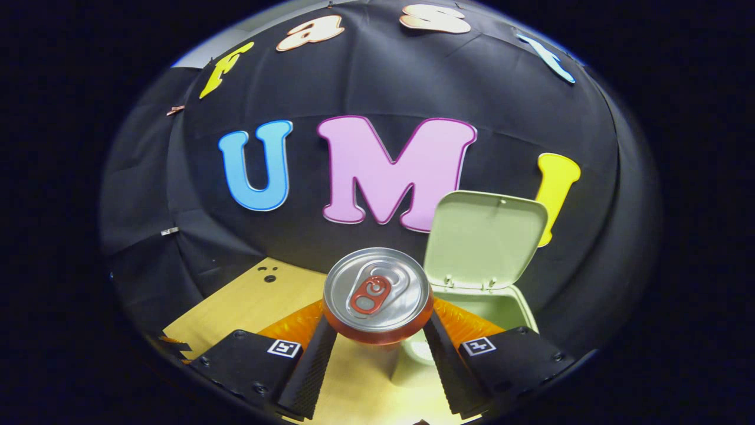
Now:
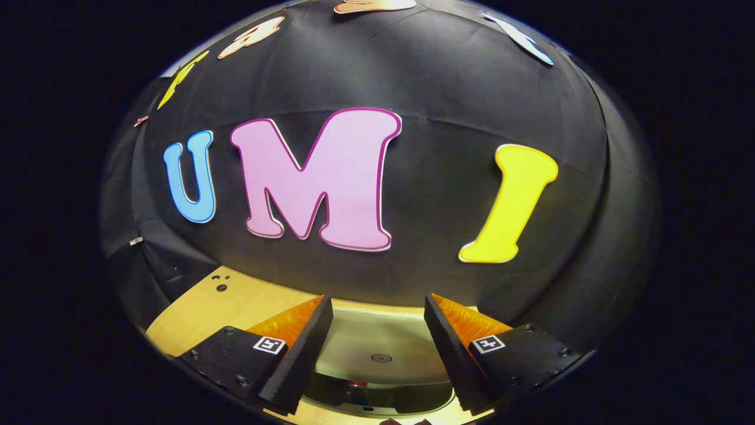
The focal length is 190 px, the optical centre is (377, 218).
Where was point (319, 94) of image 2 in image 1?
[409, 102]
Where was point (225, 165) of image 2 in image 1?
[304, 155]
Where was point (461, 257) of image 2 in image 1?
hidden
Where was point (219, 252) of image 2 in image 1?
[269, 243]
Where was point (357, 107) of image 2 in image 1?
[443, 118]
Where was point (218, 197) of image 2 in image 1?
[291, 185]
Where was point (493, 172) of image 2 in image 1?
[536, 173]
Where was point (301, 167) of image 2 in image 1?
[393, 161]
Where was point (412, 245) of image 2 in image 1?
hidden
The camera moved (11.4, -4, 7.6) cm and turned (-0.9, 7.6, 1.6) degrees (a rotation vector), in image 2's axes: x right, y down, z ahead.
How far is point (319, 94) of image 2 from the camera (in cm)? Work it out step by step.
In image 1: (409, 102)
Lens distortion: too large to triangulate
Depth by eye ≈ 24.1 cm
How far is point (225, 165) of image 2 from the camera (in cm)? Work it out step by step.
In image 1: (304, 155)
Lens distortion: too large to triangulate
Depth by eye ≈ 31.2 cm
